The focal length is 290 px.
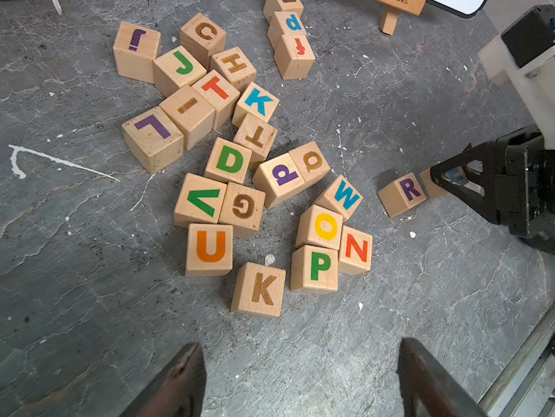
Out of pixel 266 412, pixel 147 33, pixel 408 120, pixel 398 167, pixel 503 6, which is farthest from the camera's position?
pixel 503 6

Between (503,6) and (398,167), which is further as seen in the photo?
(503,6)

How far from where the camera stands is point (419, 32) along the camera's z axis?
1.411 feet

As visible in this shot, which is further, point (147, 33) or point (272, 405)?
point (147, 33)

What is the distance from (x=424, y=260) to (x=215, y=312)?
0.21 meters

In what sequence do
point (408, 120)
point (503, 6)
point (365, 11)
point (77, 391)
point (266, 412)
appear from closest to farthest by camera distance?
point (77, 391)
point (266, 412)
point (408, 120)
point (365, 11)
point (503, 6)

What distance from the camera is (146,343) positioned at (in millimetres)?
202

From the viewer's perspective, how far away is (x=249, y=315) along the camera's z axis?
8.90 inches

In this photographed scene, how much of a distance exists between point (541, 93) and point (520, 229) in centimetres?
9.3

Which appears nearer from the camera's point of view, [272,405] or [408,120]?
[272,405]

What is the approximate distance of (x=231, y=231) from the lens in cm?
21.1

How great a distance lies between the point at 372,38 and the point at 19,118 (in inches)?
15.37

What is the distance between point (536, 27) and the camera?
179 millimetres

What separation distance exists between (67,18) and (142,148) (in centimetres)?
14.4

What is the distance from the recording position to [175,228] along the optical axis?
8.98 inches

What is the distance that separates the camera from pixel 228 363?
0.695 ft

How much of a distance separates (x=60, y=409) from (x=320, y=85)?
0.33 metres

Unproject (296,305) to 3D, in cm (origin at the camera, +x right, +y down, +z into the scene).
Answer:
(1.7, 7.3, 24.0)

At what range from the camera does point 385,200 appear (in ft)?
0.96

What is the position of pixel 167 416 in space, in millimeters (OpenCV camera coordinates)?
(-27, 49, 78)

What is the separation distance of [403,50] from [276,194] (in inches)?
12.71

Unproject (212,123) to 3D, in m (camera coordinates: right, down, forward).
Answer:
(-0.055, -0.069, 0.252)

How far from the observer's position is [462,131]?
0.39m
